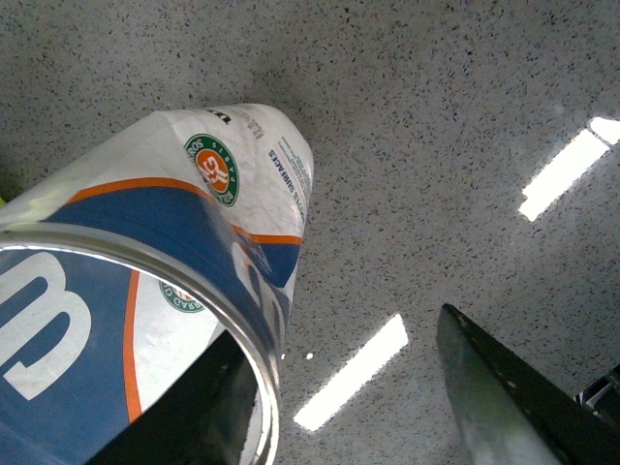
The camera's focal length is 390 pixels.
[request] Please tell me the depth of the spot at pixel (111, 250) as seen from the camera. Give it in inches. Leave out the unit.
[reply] 2.9
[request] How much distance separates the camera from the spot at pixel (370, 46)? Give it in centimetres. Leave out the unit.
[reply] 24.0
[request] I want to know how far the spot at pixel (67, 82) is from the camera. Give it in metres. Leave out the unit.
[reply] 0.262
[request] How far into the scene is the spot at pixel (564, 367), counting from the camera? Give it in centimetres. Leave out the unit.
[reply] 30.2
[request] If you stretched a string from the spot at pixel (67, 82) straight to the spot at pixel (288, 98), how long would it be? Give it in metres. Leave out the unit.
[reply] 0.153
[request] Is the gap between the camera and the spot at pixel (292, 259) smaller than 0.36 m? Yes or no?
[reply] Yes
